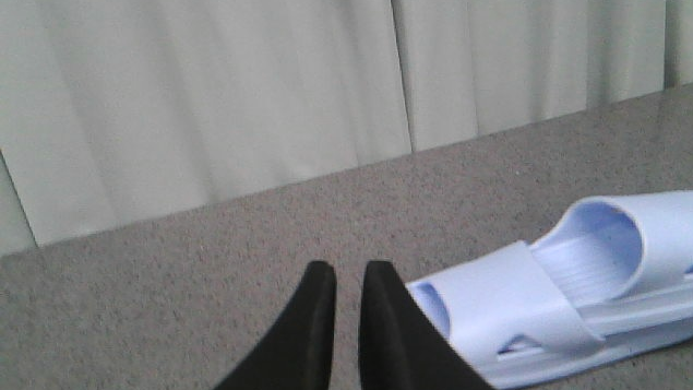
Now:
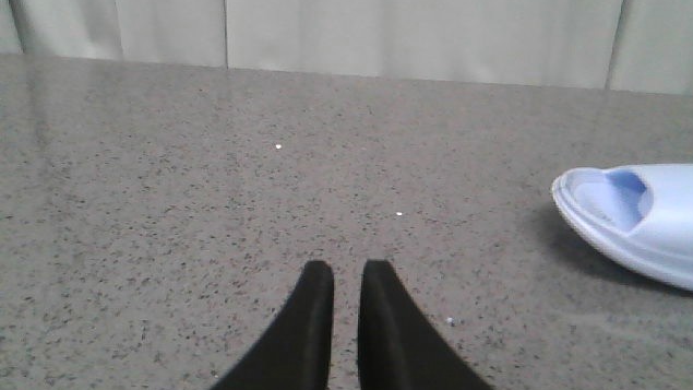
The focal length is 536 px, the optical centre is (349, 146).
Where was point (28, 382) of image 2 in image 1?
out of view
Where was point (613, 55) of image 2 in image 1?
[409, 123]
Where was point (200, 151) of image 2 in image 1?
[20, 387]
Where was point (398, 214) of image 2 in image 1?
out of view
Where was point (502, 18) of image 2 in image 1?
[304, 120]
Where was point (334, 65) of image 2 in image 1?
[155, 208]
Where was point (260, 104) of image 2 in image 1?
[80, 289]
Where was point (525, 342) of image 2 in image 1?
out of view
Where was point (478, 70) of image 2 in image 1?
[298, 170]
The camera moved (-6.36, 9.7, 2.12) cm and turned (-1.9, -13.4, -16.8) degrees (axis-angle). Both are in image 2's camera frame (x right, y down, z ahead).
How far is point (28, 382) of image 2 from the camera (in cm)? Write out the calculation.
Same point in image 1: out of view, so can't triangulate
Depth ≈ 23.7 cm
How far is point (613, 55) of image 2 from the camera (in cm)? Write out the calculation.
Same point in image 1: (409, 123)
Lens distortion: small
Without the rotation = (409, 123) rotated by (1.9, 13.4, 16.8) degrees = (547, 142)
Disparity in y = 142 − 55 = 87 px
Pixels from centre = 142 − 146 = -4 px
Depth = (focal length × move down − pixels from centre × move ahead) ÷ disparity = (536 × 9.7 − (-4) × 2.12) ÷ 87 = (5199.2 − (-8.48)) ÷ 87 = 5207.68 ÷ 87 = 59.9 cm
